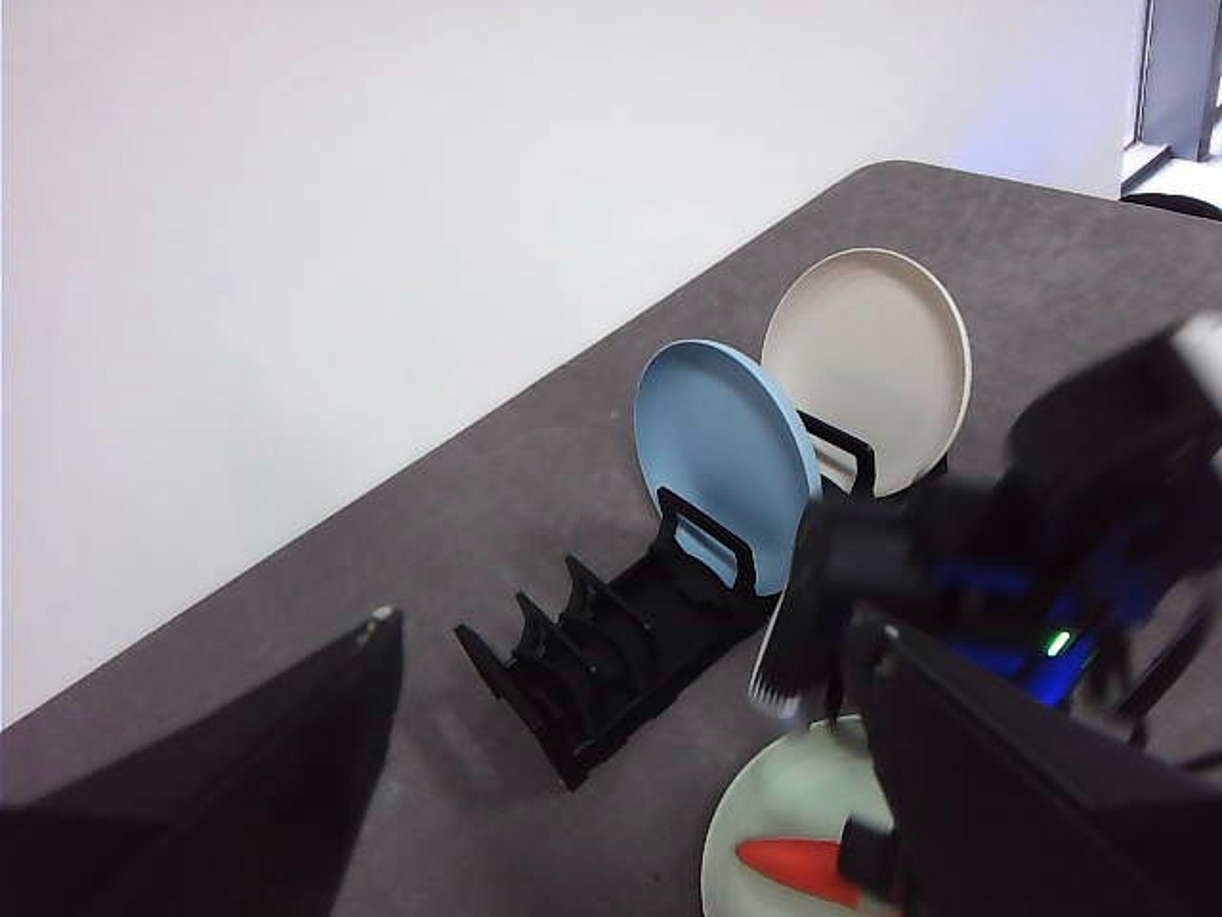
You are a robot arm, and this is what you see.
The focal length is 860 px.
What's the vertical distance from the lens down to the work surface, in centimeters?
53.8
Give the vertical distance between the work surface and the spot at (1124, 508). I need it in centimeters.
29.4
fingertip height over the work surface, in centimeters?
43.5
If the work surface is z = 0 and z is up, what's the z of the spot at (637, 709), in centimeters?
1.8
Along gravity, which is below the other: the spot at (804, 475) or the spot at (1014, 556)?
spot at (804, 475)
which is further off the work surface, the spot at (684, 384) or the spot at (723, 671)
spot at (684, 384)
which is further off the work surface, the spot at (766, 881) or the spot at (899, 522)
spot at (899, 522)
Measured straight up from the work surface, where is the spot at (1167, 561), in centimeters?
26.3
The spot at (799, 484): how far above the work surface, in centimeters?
11.2
